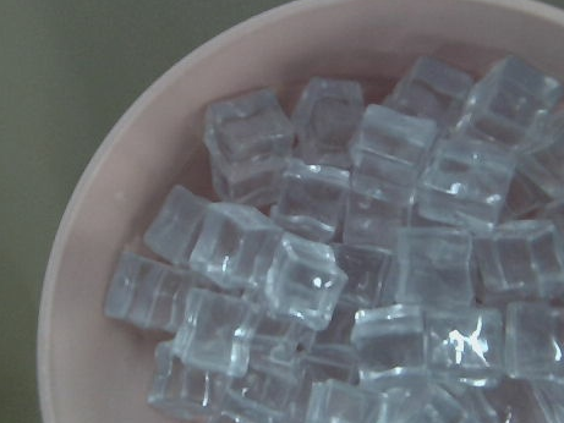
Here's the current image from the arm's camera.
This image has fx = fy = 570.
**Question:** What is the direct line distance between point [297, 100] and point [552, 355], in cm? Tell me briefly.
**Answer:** roughly 12 centimetres

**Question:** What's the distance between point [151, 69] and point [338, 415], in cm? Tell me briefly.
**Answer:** Close to 18 centimetres.

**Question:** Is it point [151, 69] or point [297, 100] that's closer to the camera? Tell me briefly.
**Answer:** Point [297, 100] sits closer.

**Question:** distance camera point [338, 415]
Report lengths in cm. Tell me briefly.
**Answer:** I'd say 19 centimetres.

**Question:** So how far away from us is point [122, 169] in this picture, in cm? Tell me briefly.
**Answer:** Around 18 centimetres.

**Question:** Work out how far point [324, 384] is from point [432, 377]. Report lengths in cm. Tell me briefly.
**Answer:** My estimate is 4 centimetres.

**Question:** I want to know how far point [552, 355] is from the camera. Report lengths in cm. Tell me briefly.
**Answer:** Somewhere near 18 centimetres.

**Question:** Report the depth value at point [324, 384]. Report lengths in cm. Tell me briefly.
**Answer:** Its depth is about 20 centimetres.

